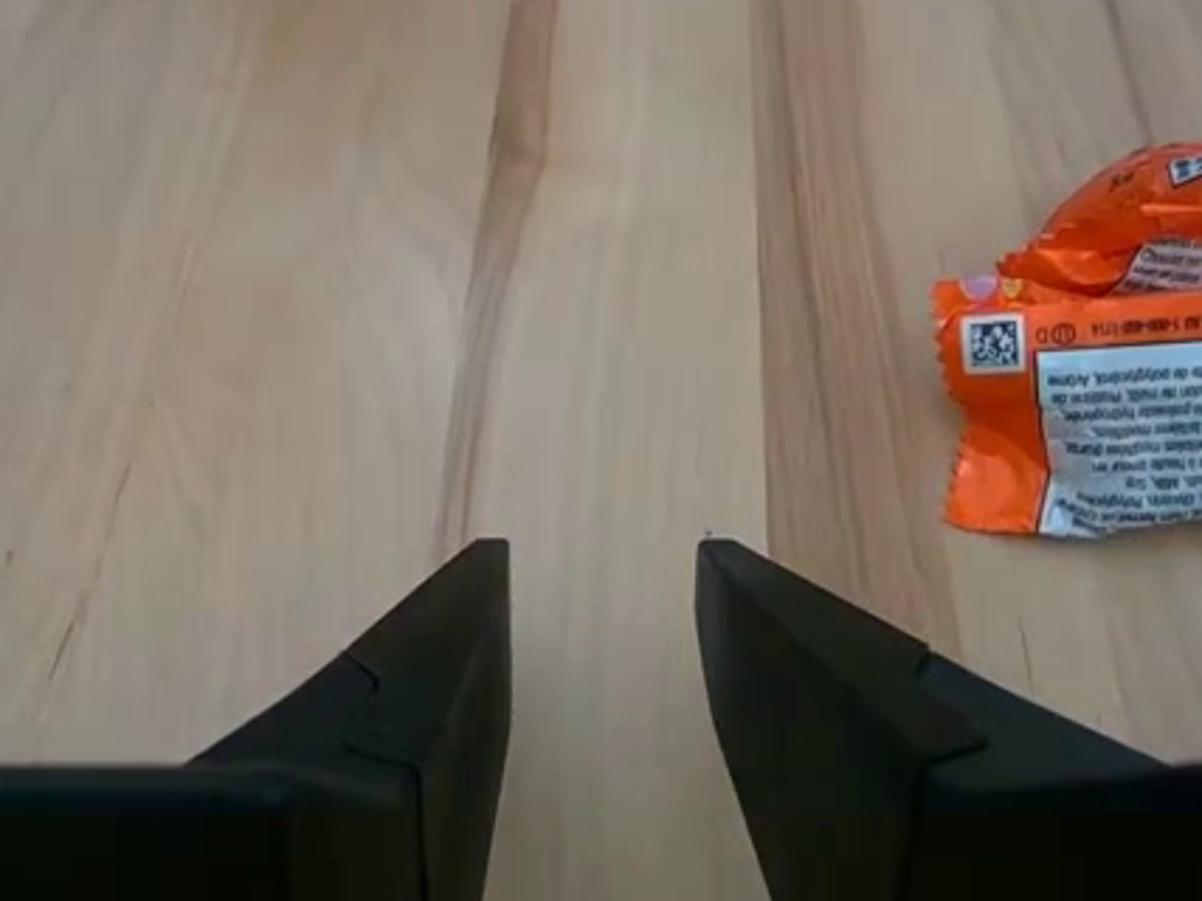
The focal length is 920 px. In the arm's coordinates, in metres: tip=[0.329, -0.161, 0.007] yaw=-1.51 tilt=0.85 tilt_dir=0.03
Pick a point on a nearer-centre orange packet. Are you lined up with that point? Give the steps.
Nearer-centre orange packet: pixel (1180, 364)
Spot straight below the gripper: (599, 628)
Offset right in the picture ≈ 0.077 m
Offset up in the picture ≈ 0.030 m
Picture right, in the arm's axes = (cos(yaw), sin(yaw)) = (cos(-1.51), sin(-1.51)) = (0.061, -0.998)
Picture up, in the arm's axes = (-sin(yaw), cos(yaw)) = (0.998, 0.061)
Move = offset right × picture right + offset up × picture up = 0.077 × (0.061, -0.998) + 0.030 × (0.998, 0.061) = (0.035, -0.075) m
Goal = tip + move = (0.329, -0.161) + (0.035, -0.075) = (0.364, -0.236) m
Length of the move = √(0.035² + (-0.075)²) = 0.083 m
Lined up (within 0.02 m)? 0.083 ≥ 0.02, so no
